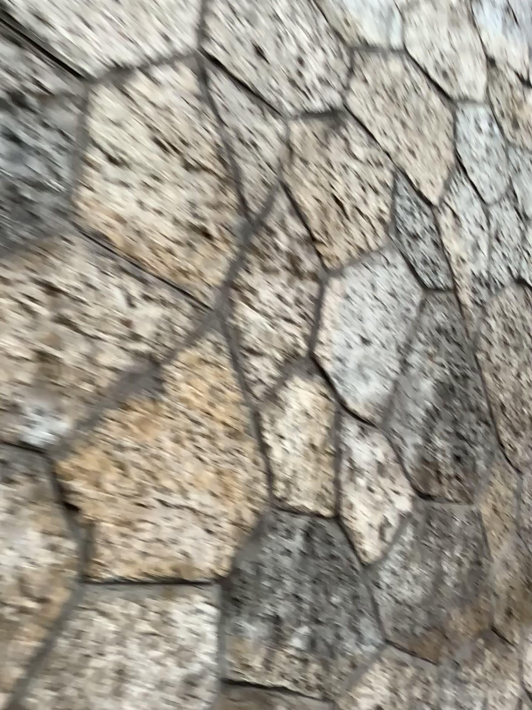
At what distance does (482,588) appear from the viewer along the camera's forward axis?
1756mm

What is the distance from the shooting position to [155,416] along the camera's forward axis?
3.60 feet

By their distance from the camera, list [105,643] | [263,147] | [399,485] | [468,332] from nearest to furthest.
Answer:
[105,643] < [263,147] < [399,485] < [468,332]

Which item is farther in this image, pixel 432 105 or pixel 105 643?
pixel 432 105

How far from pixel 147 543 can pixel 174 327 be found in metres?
0.40

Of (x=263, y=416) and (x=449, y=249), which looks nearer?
(x=263, y=416)

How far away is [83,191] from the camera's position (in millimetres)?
1036

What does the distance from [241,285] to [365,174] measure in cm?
53

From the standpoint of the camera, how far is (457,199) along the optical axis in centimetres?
181

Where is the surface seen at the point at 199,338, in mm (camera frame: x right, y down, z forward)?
(-129, -18, 1170)

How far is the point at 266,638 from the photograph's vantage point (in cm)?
123

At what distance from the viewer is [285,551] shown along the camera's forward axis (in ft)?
4.22

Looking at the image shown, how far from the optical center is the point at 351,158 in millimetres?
1499

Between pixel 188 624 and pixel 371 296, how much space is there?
2.85ft

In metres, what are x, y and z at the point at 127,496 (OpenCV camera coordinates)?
(-0.24, 0.26, 1.05)

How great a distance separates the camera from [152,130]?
44.5 inches

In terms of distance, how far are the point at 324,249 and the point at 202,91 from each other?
17.3 inches

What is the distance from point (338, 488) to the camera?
4.57 ft

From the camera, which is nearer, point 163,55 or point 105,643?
point 105,643

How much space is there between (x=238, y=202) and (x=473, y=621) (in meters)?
1.37

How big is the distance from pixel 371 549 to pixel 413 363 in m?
0.50

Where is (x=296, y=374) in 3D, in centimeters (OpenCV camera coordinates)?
(7, 6, 133)

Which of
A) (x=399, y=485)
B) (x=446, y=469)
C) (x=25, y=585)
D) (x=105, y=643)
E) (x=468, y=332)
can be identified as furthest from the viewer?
(x=468, y=332)
